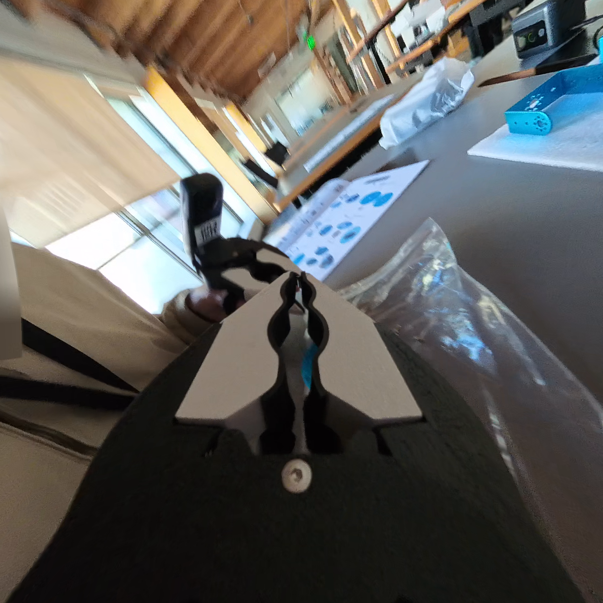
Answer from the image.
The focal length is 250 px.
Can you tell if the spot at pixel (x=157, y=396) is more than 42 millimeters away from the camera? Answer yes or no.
yes
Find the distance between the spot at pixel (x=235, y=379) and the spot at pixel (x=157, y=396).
roughly 21 millimeters
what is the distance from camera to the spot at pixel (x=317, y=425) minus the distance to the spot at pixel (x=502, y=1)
roughly -1132 millimeters
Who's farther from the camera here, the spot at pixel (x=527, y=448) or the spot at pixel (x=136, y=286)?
the spot at pixel (x=136, y=286)
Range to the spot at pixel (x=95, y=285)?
roughly 332 millimeters
